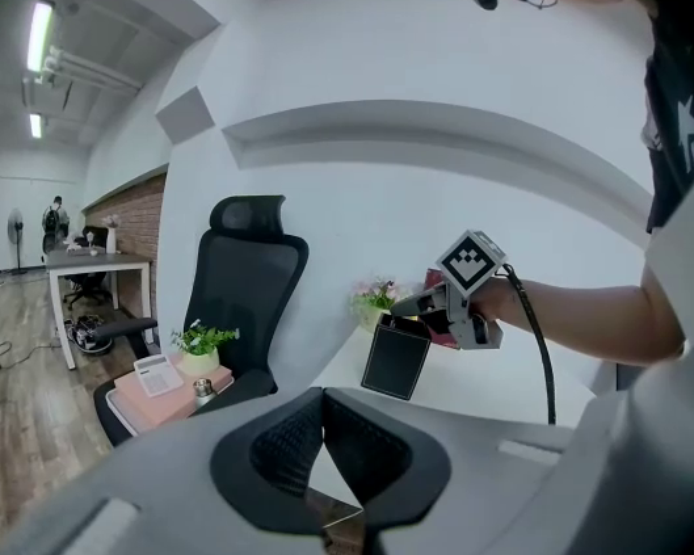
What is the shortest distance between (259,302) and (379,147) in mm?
711

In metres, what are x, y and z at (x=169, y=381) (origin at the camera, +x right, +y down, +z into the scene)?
(-0.520, 0.304, 0.403)

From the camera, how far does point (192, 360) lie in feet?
1.577

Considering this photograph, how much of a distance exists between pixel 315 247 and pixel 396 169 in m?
0.417

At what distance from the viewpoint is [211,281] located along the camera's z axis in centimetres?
65.9

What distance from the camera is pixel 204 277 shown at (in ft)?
2.198

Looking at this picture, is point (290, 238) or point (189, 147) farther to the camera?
point (189, 147)

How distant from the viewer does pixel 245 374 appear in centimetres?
41.5

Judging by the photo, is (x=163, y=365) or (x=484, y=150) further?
(x=484, y=150)

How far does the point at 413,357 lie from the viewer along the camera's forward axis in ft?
0.925

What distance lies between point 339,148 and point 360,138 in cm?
9.1

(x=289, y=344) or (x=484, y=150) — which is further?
(x=289, y=344)

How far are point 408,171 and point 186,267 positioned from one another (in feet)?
3.337

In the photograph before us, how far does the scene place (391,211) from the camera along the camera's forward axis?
68.9 centimetres

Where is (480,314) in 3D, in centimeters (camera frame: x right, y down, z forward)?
(19.1, 4.9, 25.6)

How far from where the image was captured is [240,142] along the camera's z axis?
2.614 feet

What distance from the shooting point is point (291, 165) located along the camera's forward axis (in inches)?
30.44

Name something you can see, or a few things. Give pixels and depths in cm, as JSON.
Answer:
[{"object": "black square pen holder", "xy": [395, 360], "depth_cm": 29.0}]
